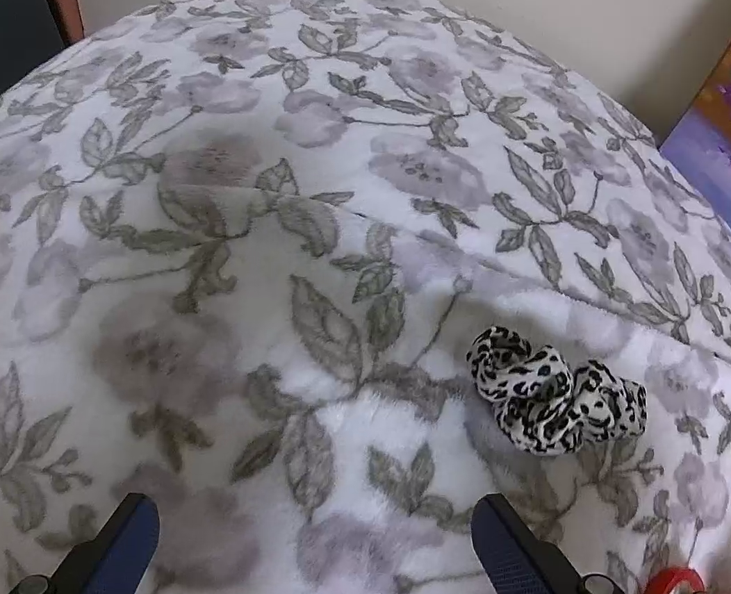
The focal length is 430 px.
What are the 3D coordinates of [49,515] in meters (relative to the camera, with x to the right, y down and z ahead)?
(-0.141, 0.092, 0.133)

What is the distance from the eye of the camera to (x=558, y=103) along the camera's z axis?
33.5cm

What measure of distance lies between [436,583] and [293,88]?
12.33 inches

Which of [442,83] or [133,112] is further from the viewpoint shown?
[442,83]

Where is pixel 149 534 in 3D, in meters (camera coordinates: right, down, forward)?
(-0.056, 0.060, 0.088)

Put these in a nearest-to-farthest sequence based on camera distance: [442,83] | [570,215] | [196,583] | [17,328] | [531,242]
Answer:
[196,583] < [17,328] < [531,242] < [570,215] < [442,83]

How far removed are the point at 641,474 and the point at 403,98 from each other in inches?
11.34

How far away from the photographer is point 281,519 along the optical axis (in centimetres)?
15.4

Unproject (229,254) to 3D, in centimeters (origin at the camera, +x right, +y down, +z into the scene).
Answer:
(-6.7, -2.3, 20.7)

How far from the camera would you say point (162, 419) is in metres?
0.164

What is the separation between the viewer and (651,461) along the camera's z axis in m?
0.192

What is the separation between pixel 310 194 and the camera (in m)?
0.234

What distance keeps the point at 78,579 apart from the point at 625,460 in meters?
0.243

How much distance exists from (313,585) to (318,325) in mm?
115

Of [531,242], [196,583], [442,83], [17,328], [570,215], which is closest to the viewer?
[196,583]

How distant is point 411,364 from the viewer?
0.194 metres

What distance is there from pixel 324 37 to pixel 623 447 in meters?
0.375

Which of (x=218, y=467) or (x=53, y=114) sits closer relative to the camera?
(x=218, y=467)

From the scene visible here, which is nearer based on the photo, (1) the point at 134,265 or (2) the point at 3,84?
(1) the point at 134,265

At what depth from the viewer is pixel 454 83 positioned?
1.033 ft

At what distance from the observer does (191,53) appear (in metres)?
0.298

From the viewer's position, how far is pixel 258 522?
15.1 cm

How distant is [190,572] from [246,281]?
136 mm
